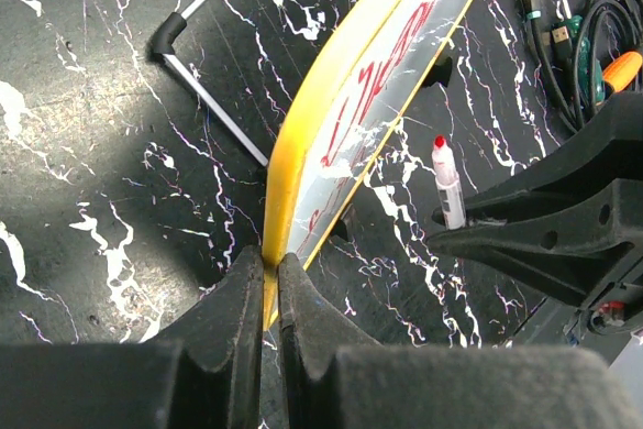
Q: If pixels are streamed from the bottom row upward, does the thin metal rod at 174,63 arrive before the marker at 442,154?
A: no
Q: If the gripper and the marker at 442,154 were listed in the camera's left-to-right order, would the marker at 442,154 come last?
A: yes
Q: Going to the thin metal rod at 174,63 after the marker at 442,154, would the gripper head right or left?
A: left
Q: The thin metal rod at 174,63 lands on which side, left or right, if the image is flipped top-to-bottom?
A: left
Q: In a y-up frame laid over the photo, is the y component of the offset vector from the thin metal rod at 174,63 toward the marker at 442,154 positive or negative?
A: negative
